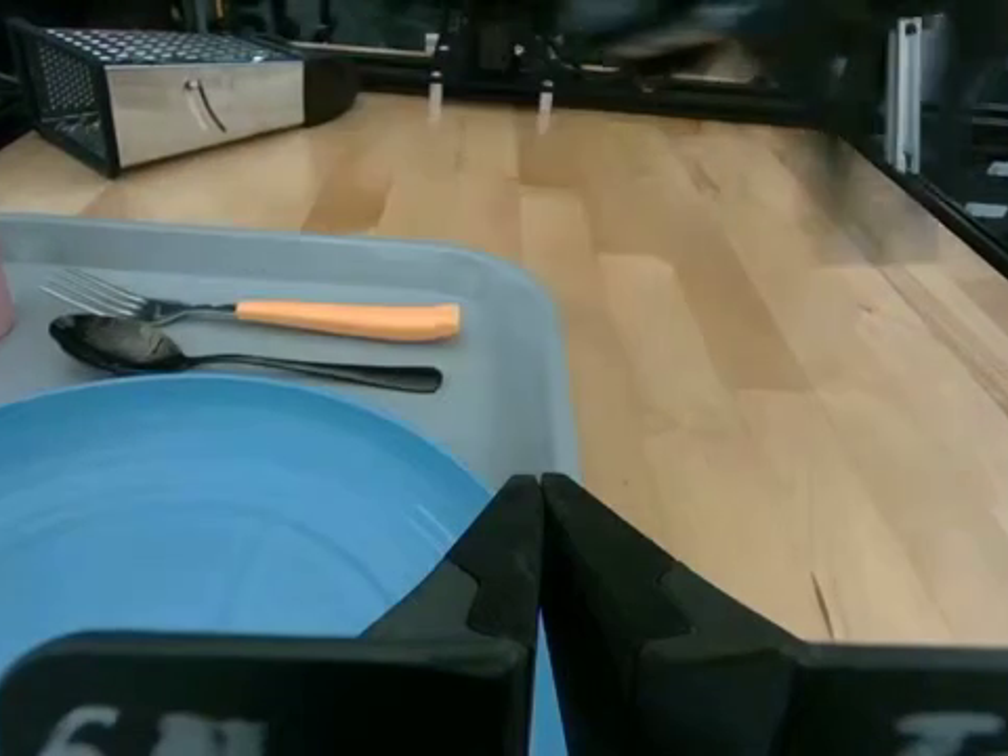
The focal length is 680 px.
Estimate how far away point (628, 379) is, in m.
0.33
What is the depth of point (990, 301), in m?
0.43
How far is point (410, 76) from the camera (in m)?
0.67
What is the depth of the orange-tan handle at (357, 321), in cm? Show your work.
Actual size: about 11.1 cm
Endpoints: (238, 318), (458, 324)
Size in the image = sqrt((458 - 238)^2 + (324 - 318)^2) = 220 px
Distance from the camera = focal length * actual size / size in the image = 680 * 11.1 / 220 = 34.3 cm
